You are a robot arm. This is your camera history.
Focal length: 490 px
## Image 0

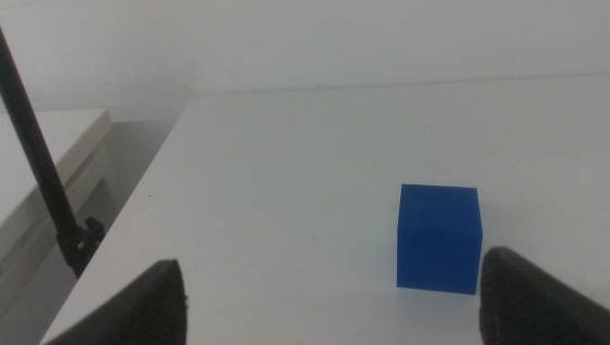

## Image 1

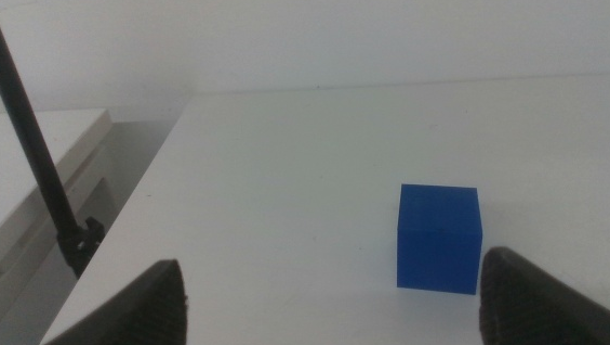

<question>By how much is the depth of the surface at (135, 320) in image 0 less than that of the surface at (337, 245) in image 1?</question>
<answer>11.2 inches</answer>
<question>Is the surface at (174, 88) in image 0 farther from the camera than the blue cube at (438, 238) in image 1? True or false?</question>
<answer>true</answer>
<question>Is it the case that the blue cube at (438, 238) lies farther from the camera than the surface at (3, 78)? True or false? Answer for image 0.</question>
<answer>false</answer>
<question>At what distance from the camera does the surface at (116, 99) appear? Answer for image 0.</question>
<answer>26.2 inches</answer>
